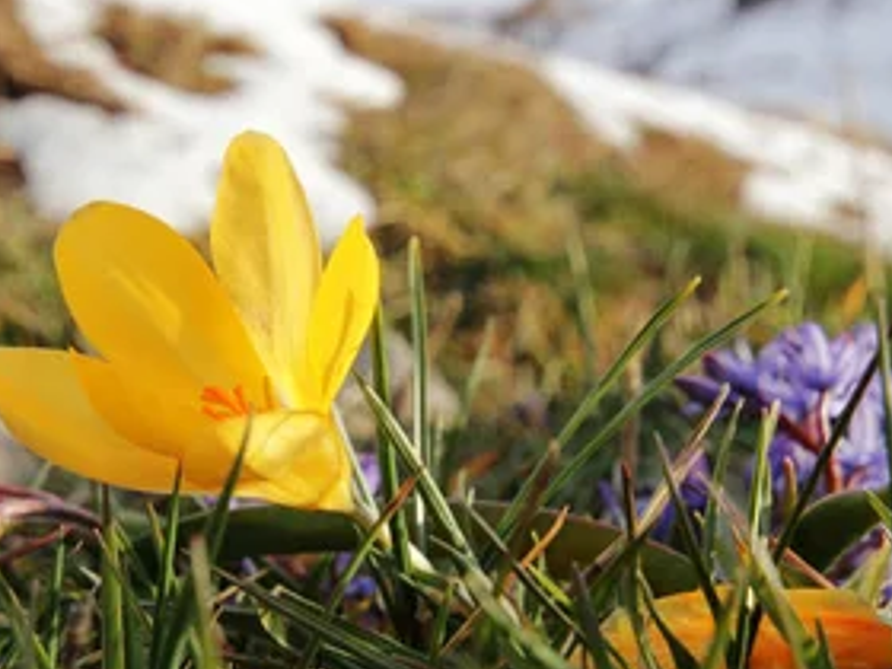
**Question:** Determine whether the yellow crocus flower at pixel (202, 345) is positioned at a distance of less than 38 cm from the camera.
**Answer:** yes

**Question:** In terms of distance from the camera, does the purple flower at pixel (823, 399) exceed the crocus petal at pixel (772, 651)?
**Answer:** yes

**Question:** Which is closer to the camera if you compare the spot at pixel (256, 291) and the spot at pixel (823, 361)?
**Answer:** the spot at pixel (256, 291)

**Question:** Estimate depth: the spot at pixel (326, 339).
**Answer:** 21.4 cm

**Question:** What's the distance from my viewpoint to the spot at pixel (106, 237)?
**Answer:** 21.4 cm

